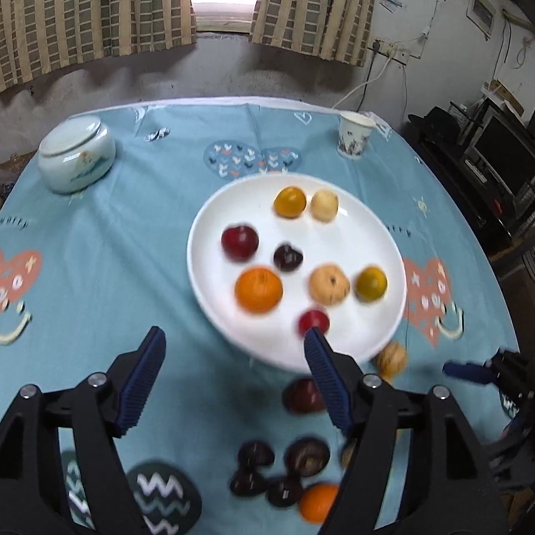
With the white plate located at (x=354, y=241) as reference, answer right or left: where is the dark red tomato located at (x=239, y=241) in the image?
left
in the picture, is the white plate located at (x=354, y=241) down or up relative to the paper cup located at (x=357, y=128)?
down
Please say whether the dark red tomato located at (x=239, y=241) appears left or right of the paper cup located at (x=357, y=128) in the photo.
left
Which direction on screen, down or up, brings the dark red tomato located at (x=239, y=241) to the paper cup located at (x=357, y=128)?
up
The dark red tomato located at (x=239, y=241) stays put; to reach it, must the paper cup located at (x=357, y=128) move farther from the camera or closer to it?
closer
From this view, does the dark red tomato located at (x=239, y=241) appear narrower than 6cm? Answer yes or no.
yes
